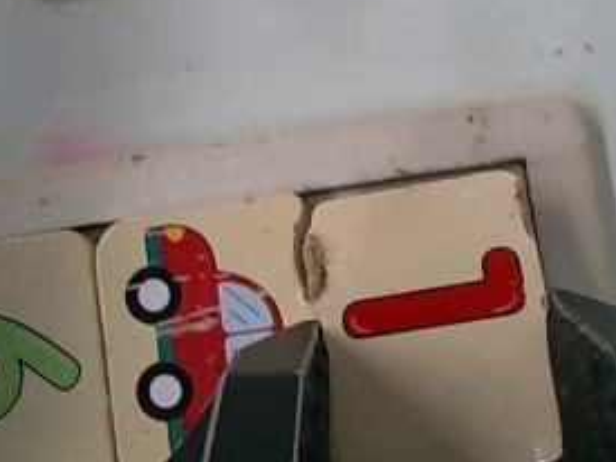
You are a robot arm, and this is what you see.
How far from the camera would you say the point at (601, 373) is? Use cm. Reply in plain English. Relative to the camera, the point at (601, 373) sits at a depth of 7.9 centimeters.
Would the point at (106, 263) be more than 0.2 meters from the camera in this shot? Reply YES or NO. NO
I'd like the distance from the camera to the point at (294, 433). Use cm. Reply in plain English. Looking through the camera, the point at (294, 433) is about 7.4 centimeters away.
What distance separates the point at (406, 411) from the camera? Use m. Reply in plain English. The point at (406, 411) is at a depth of 0.100 meters.
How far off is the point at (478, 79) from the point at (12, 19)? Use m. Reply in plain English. The point at (12, 19) and the point at (478, 79) sit about 0.063 meters from each other.
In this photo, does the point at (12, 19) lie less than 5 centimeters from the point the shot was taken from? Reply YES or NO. NO
